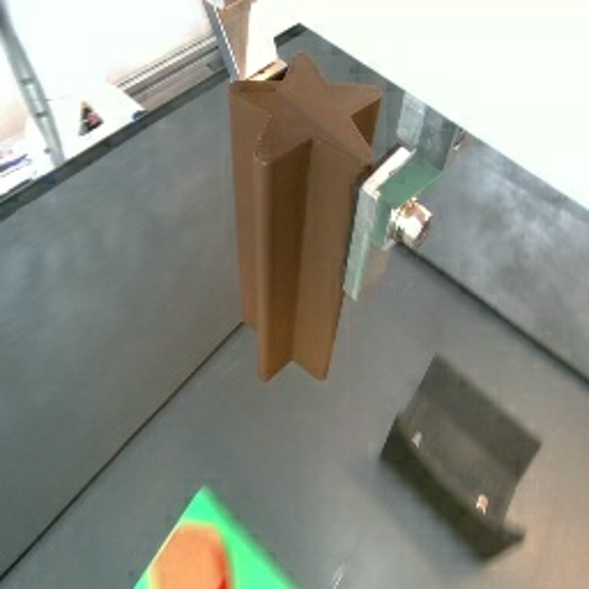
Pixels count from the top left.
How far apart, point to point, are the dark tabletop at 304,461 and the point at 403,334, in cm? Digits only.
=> 18.2
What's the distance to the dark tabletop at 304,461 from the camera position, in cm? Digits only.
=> 39.3
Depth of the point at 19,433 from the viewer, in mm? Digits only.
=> 344
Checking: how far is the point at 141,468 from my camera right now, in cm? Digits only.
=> 39.0
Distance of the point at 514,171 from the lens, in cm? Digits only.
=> 46.7
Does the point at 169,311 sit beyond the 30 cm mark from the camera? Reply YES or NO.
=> YES
